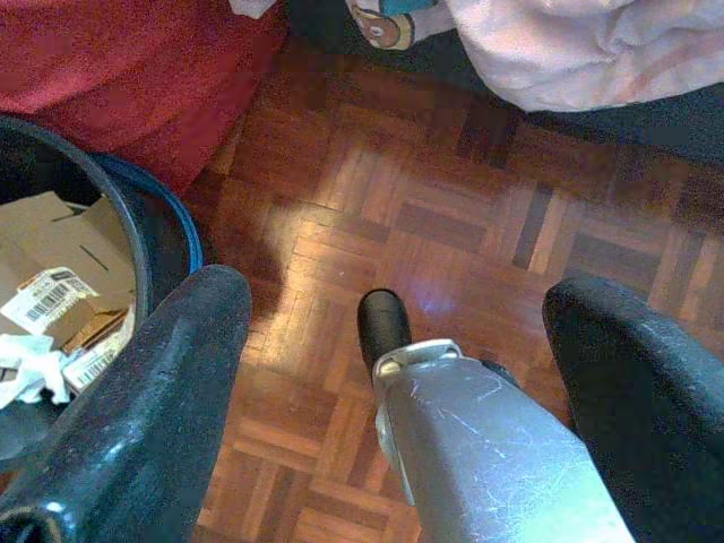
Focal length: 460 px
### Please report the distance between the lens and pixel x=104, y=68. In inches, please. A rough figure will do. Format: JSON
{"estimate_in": 15}

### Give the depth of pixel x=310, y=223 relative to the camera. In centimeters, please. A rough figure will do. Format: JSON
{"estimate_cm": 64}

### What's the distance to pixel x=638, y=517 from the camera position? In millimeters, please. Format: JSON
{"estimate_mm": 71}

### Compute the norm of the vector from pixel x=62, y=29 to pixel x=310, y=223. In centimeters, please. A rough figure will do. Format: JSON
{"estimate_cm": 36}

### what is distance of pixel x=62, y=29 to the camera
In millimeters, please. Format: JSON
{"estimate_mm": 346}

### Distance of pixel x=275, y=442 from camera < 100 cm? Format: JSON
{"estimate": true}

